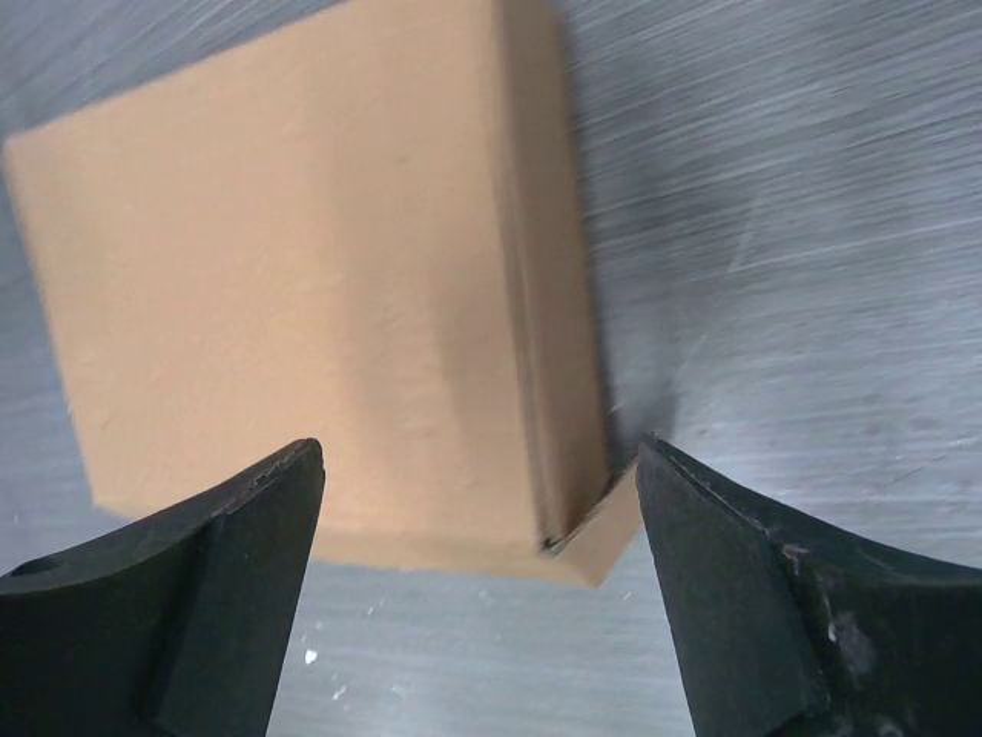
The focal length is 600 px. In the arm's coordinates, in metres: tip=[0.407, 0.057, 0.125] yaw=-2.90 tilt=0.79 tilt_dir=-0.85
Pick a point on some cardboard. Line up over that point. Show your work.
Cardboard: at (315, 234)
Going straight down, the gripper lands at: (542, 403)
Gap right in the picture ≈ -0.082 m
Gap up in the picture ≈ 0.054 m
Picture right, in the arm's axes = (cos(yaw), sin(yaw)) = (cos(-2.90), sin(-2.90)) = (-0.971, -0.239)
Picture up, in the arm's axes = (-sin(yaw), cos(yaw)) = (0.239, -0.971)
Move = gap right × picture right + gap up × picture up = -0.082 × (-0.971, -0.239) + 0.054 × (0.239, -0.971) = (0.093, -0.033) m
Goal = tip + move = (0.407, 0.057) + (0.093, -0.033) = (0.500, 0.024) m
Length of the move = √(0.093² + (-0.033)²) = 0.099 m
Already lined up (within 0.02 m)? 0.099 ≥ 0.02, so no
